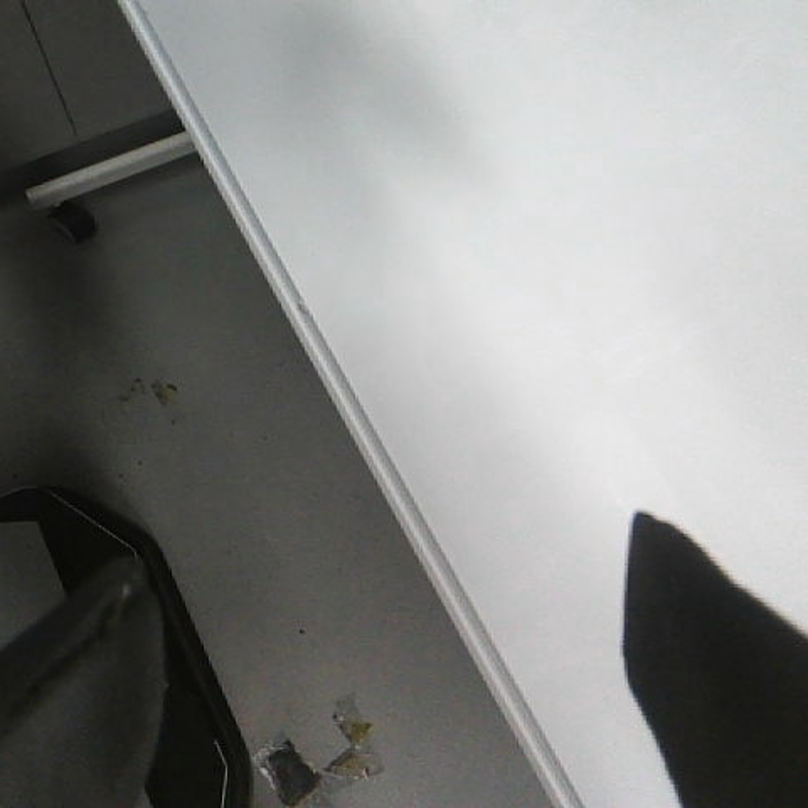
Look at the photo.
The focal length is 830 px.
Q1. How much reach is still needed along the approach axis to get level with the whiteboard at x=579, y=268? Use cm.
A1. 25.2 centimeters or so.

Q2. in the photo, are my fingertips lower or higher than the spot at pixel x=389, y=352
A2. In the photo, the fingertips appear lower than the spot at pixel x=389, y=352.

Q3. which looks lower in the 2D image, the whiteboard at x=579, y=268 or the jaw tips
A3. The jaw tips are lower in the 2D image.

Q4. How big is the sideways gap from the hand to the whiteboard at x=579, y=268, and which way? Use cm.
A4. That's 7.9 centimeters to the right.

